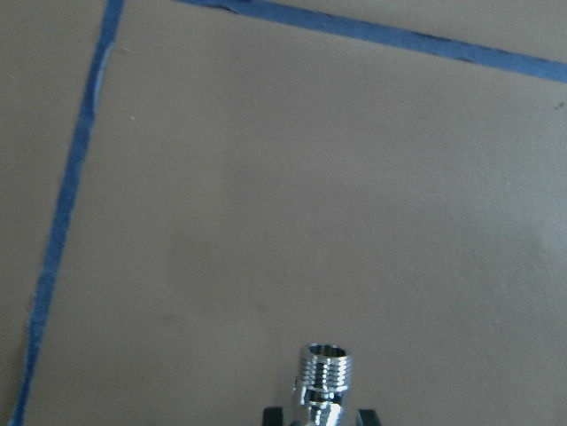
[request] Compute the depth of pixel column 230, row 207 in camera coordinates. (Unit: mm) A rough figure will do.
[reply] approx. 225 millimetres
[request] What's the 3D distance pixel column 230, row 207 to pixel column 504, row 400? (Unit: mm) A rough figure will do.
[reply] approx. 178 millimetres
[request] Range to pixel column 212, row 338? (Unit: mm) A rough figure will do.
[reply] approx. 223 millimetres
